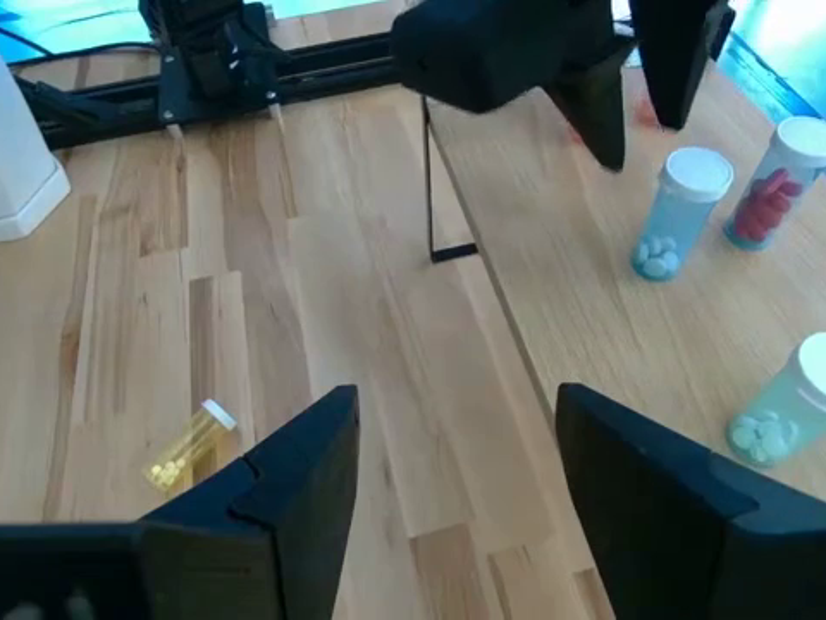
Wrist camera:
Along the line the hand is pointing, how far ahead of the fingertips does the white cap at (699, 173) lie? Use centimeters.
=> 13.5
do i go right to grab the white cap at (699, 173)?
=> Yes.
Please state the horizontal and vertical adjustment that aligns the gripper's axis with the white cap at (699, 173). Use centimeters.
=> right by 10.5, then up by 2.8
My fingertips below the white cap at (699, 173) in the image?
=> Yes.
